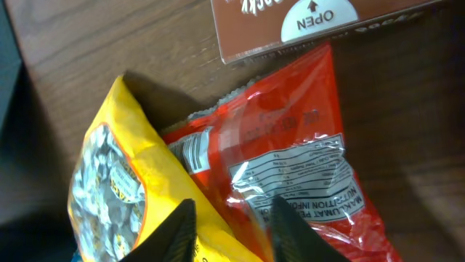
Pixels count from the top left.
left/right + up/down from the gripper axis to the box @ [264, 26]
13 mm right / 70 mm up

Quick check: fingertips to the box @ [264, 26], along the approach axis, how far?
26 mm

